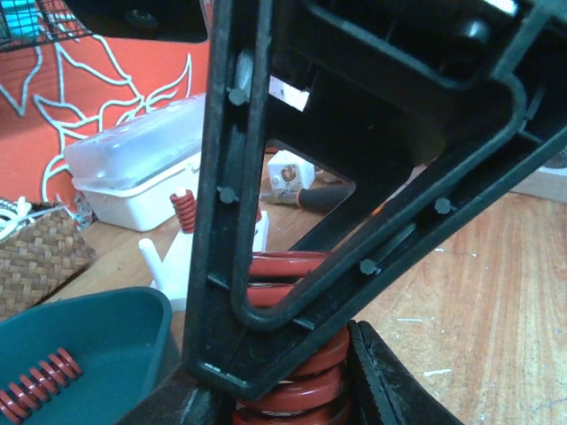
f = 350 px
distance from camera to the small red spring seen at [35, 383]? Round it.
27 cm
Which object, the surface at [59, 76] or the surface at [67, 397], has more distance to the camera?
the surface at [59, 76]
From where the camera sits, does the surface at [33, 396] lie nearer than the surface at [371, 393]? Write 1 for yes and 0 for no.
0
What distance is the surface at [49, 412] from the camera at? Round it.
27 cm
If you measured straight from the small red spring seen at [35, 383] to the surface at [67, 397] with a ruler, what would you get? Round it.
3 cm
